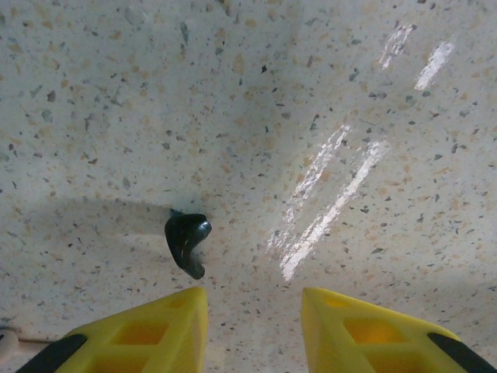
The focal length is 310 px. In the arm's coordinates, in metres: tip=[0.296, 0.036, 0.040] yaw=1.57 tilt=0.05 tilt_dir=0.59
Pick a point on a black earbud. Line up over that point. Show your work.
Black earbud: at (187, 242)
Where the gripper would land: (251, 239)
Gap right in the picture ≈ -0.024 m
Gap up in the picture ≈ 0.006 m
Picture right, in the arm's axes = (cos(yaw), sin(yaw)) = (cos(1.57), sin(1.57)) = (0.001, 1.000)
Picture up, in the arm's axes = (-sin(yaw), cos(yaw)) = (-1.000, 0.001)
Move = gap right × picture right + gap up × picture up = -0.024 × (0.001, 1.000) + 0.006 × (-1.000, 0.001) = (-0.006, -0.024) m
New position = tip + move = (0.296, 0.036) + (-0.006, -0.024) = (0.290, 0.012) m
Distance to move = √((-0.006)² + (-0.024)²) = 0.025 m
Lined up already (within 0.02 m)? 0.025 ≥ 0.02, so no
